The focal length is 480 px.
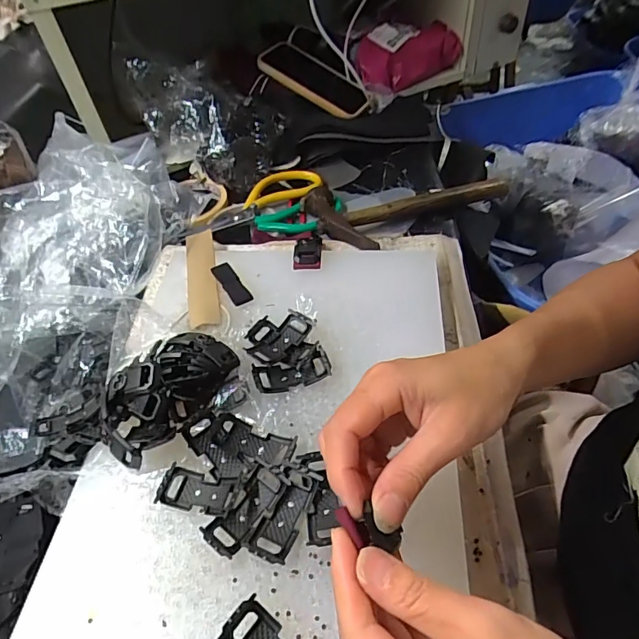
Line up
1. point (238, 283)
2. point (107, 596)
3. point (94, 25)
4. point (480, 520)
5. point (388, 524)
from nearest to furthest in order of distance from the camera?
point (388, 524) < point (107, 596) < point (480, 520) < point (238, 283) < point (94, 25)

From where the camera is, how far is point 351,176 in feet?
2.028

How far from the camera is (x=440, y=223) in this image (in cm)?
55.1

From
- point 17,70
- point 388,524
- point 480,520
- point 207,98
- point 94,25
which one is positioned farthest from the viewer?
point 17,70

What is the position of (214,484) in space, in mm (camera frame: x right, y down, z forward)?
(-70, 110, 318)

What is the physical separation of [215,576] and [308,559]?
0.056 meters

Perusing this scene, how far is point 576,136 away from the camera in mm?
910

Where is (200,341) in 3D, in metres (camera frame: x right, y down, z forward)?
(-0.091, 0.017, 0.364)

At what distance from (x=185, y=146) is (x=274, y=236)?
0.188 meters

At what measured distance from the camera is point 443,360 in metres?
0.252

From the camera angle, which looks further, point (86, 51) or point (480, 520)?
point (86, 51)

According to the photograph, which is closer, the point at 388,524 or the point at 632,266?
the point at 388,524

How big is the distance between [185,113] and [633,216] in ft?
2.331

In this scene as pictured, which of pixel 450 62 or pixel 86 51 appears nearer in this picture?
pixel 86 51

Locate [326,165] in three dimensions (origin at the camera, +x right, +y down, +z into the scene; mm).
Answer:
(9, -204, 632)

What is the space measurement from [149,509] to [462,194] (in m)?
0.455

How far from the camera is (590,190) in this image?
30.77 inches

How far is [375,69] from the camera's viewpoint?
0.702m

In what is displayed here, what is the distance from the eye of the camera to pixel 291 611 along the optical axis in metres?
0.270

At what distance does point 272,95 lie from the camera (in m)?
0.672

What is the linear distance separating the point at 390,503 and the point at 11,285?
0.436 metres

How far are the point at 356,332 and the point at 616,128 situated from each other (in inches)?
30.14

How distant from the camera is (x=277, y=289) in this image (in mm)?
433
